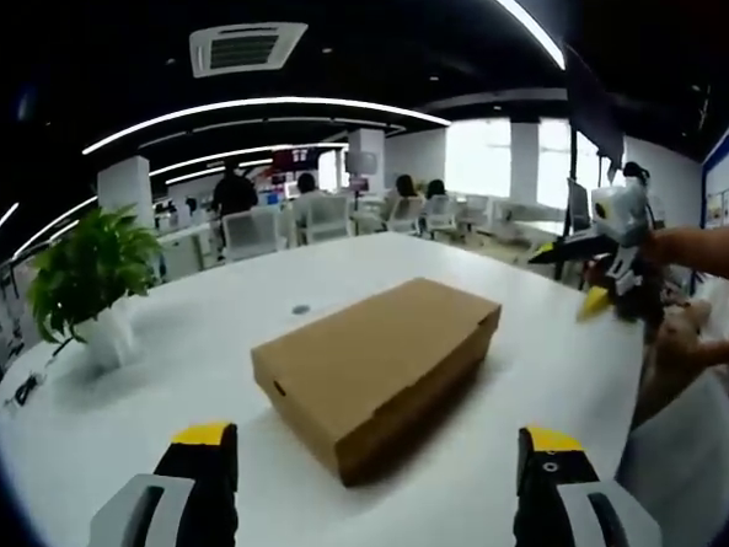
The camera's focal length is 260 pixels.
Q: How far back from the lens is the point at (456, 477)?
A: ~7.3 inches
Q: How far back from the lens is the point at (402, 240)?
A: ~45.1 inches
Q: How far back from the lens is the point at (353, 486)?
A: ~7.4 inches
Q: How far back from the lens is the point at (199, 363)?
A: ~14.7 inches
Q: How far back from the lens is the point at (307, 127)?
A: ~212.9 inches
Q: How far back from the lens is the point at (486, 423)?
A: ~9.6 inches
